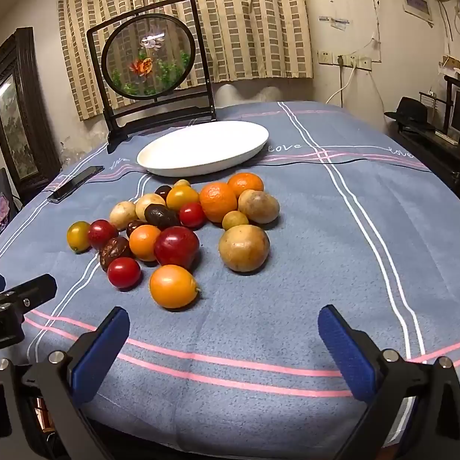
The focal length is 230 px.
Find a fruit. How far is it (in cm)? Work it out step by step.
Location: (171, 230)
Edge pixels: (155, 242), (198, 250)
Apparent size = √((198 − 155)² + (250 − 242)²) = 44 px
Actual size ≈ 3.9 cm
Depth = focal length × actual size ÷ apparent size = 230 × 3.9 ÷ 44 = 20.4 cm
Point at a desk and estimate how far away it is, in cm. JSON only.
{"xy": [302, 298], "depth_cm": 17.0}
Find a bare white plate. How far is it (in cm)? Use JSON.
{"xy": [205, 148], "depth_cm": 44.3}
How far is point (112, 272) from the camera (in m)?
0.20
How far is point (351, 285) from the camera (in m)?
0.17
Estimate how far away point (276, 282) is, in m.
0.19
